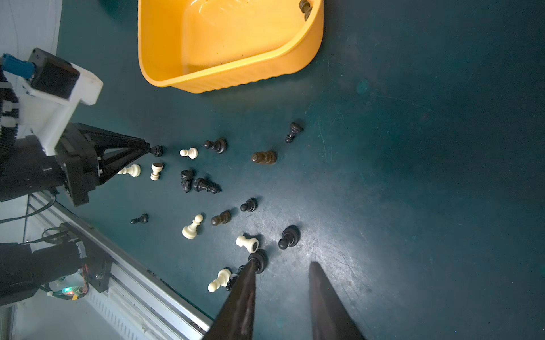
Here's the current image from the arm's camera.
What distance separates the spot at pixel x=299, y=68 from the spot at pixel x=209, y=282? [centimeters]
Looks like 30.5 centimeters.

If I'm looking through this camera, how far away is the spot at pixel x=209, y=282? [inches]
The spot at pixel x=209, y=282 sits about 11.4 inches away.

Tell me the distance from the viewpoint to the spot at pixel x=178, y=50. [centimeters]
I'd estimate 29.9 centimeters.

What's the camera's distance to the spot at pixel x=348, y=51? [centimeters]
That's 21.9 centimeters.

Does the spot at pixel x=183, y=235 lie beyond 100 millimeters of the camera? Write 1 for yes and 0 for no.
1

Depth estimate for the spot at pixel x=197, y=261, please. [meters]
The spot at pixel x=197, y=261 sits about 0.299 meters away.

